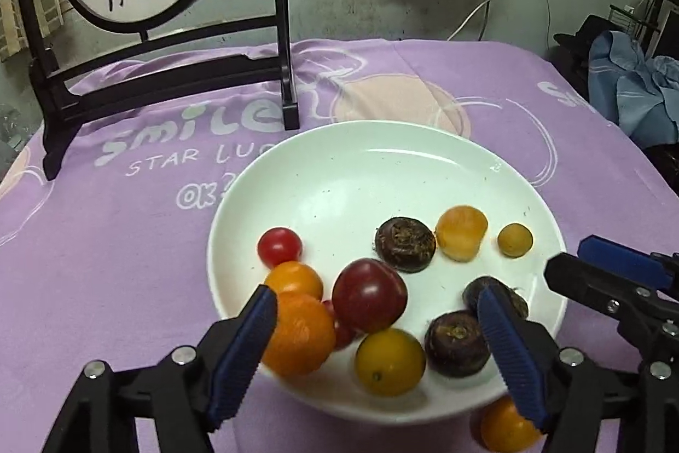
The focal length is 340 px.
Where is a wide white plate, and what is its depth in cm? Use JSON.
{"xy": [377, 171], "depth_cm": 30.0}
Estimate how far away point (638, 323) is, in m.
0.089
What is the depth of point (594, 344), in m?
0.195
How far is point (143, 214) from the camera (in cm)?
24.9
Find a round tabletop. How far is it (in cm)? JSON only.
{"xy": [103, 291], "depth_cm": 19.5}
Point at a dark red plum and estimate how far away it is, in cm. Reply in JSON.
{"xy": [370, 295], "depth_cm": 15.8}
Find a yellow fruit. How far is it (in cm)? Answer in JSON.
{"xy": [390, 362], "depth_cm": 15.2}
